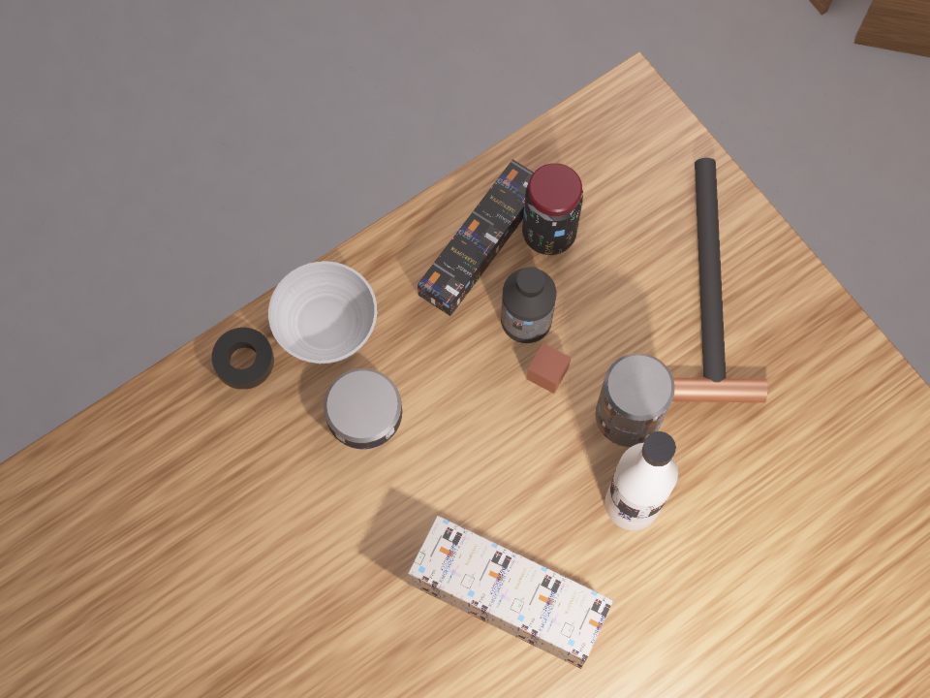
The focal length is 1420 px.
1. More than 1 metre between the camera and the hammer near column 713, row 307?
Options: Yes | No
Yes
2. I want to know how far the spot at column 484, row 245 is from the camera.
Options: 1.61 metres | 3.40 metres
1.61 metres
3. Any idea how far the spot at column 342, row 235 is from the block near column 548, row 367?
Options: 1.06 metres | 2.15 metres
1.06 metres
